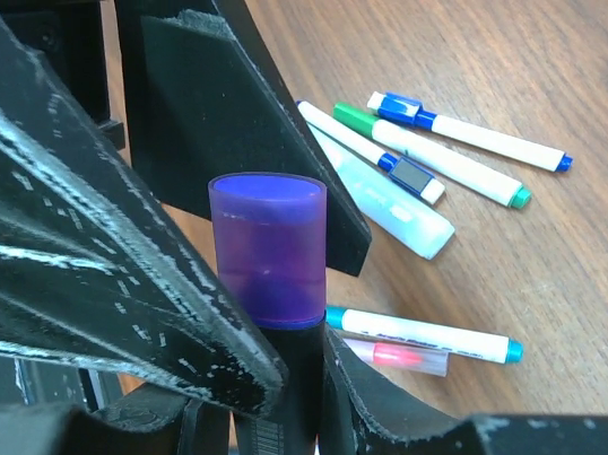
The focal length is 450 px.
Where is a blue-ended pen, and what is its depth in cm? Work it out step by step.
Location: (401, 110)
Endpoints: (370, 100), (570, 162)
Size in the image = sqrt((570 - 370)**2 + (162 - 100)**2) = 209 px
Real size ~ 11.0 cm
Distance from the camera = focal length * real size / size in the image = 450 * 11.0 / 209 = 23.7 cm
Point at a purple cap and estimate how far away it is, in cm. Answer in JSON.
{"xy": [268, 215], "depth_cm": 9.2}
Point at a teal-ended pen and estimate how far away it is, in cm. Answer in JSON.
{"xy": [497, 349], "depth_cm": 22.0}
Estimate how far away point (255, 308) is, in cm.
10.2
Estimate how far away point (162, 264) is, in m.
0.067
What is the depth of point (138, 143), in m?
0.126
